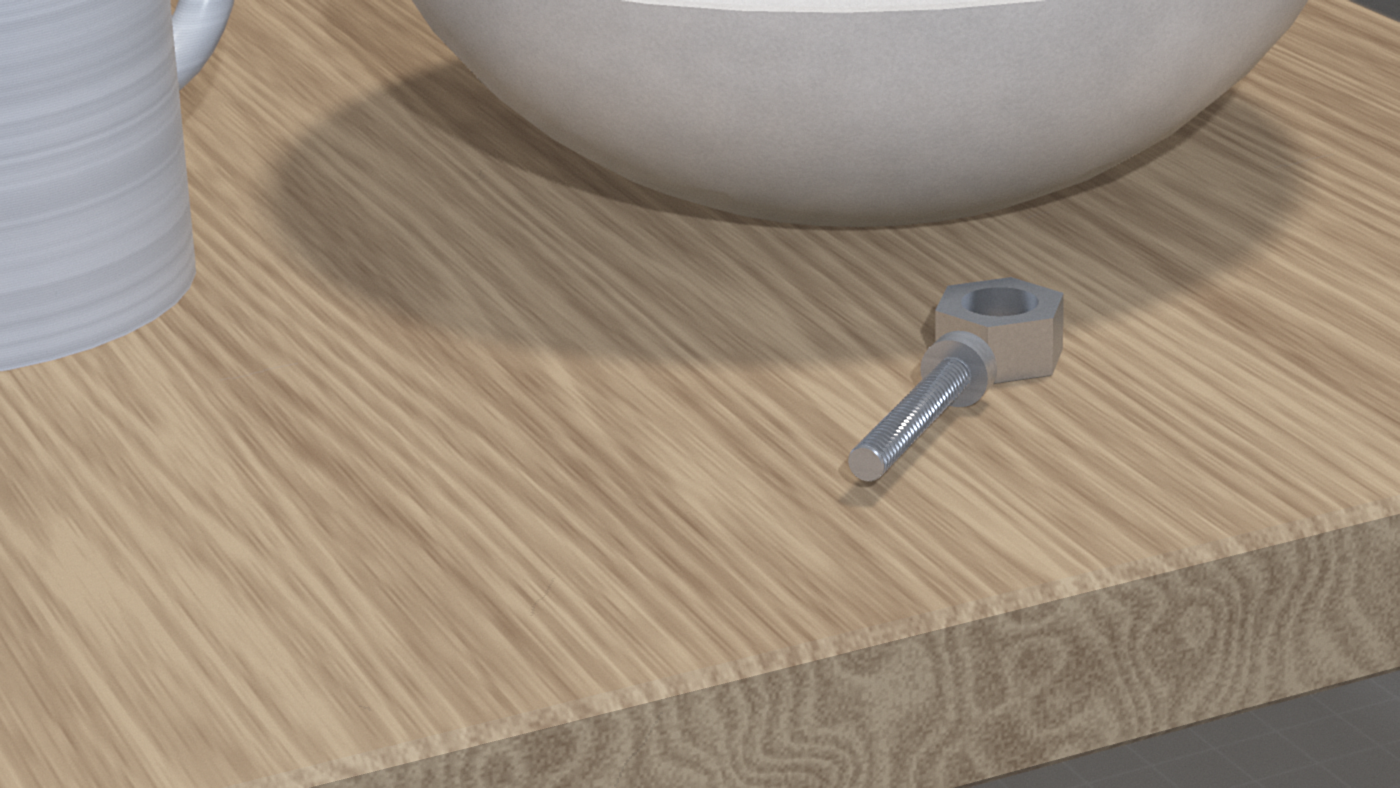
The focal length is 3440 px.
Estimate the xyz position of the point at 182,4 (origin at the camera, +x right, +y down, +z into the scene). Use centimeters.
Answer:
(-9.7, -7.3, 64.3)

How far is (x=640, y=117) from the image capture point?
58.4 cm

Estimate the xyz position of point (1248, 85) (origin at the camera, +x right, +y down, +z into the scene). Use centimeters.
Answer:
(11.0, -6.2, 68.9)

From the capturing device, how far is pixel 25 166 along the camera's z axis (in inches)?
22.12

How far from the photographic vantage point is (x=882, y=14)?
55.3 cm

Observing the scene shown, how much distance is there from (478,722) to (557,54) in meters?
0.161

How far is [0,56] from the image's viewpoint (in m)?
0.553

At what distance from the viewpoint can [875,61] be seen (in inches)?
22.03

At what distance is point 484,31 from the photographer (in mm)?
592

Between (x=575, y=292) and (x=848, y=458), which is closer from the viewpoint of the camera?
(x=848, y=458)

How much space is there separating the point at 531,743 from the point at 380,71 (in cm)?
28.4

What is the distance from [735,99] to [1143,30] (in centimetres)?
6.8

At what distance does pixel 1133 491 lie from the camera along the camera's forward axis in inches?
20.29

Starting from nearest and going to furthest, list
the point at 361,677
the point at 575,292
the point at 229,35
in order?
1. the point at 361,677
2. the point at 575,292
3. the point at 229,35

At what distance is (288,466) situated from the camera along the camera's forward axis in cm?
53.3

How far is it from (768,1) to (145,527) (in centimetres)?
23.9

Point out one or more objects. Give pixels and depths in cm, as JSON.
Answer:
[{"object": "nut", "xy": [1007, 323], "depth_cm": 55.1}]

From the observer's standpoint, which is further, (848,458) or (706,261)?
(706,261)
